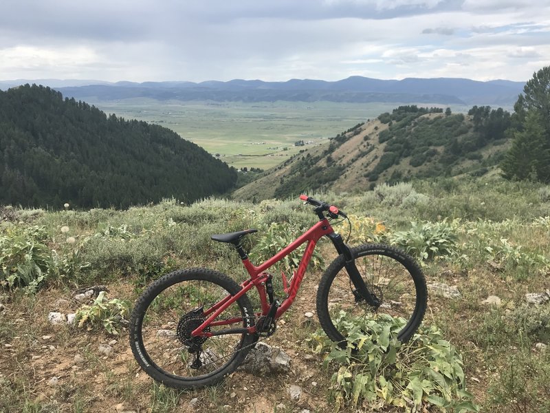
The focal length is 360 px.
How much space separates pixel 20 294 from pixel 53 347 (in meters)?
1.34

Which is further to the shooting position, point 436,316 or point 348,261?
point 436,316

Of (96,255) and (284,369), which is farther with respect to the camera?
(96,255)

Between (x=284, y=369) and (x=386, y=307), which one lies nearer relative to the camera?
(x=284, y=369)

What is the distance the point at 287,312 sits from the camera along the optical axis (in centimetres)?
463

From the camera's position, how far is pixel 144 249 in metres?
5.58

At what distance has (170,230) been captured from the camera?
6730mm

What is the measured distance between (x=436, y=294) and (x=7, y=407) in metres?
4.88

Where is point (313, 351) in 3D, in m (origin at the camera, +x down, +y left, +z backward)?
(1.51, -0.41, -3.77)

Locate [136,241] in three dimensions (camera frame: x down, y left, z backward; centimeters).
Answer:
(57, 228, -593)

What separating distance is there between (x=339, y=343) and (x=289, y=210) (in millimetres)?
5089

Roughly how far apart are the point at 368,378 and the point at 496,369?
1428 millimetres

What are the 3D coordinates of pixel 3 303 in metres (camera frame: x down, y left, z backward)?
(1.22, 3.40, -4.53)

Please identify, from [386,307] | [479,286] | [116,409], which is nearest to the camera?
[116,409]

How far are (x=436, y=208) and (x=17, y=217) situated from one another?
1112 cm

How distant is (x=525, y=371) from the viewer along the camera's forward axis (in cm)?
340

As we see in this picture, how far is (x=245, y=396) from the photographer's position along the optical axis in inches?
128

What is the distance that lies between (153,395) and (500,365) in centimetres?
335

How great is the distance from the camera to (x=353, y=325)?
11.6ft

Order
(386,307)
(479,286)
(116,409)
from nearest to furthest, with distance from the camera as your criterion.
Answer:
(116,409) → (386,307) → (479,286)

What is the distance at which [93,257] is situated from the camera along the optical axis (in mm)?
5387

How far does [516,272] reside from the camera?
5.52 metres

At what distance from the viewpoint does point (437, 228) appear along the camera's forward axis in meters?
6.59
